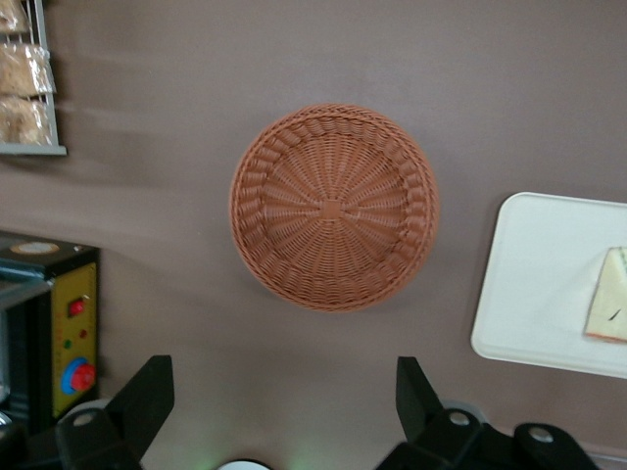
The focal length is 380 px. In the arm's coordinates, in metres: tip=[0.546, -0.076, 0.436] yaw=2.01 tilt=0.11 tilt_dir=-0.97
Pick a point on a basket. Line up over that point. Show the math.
Basket: pixel (333, 206)
Where the gripper would land: (336, 223)
Offset right in the picture ≈ -0.005 m
Offset up in the picture ≈ 0.027 m
Picture right, in the arm's axes = (cos(yaw), sin(yaw)) = (cos(2.01), sin(2.01)) = (-0.425, 0.905)
Picture up, in the arm's axes = (-sin(yaw), cos(yaw)) = (-0.905, -0.425)
Move = offset right × picture right + offset up × picture up = -0.005 × (-0.425, 0.905) + 0.027 × (-0.905, -0.425) = (-0.022, -0.016) m
Goal = tip + move = (0.546, -0.076) + (-0.022, -0.016) = (0.524, -0.092) m
Length of the move = √((-0.022)² + (-0.016)²) = 0.027 m
Lined up already (within 0.02 m)? 0.027 ≥ 0.02, so no
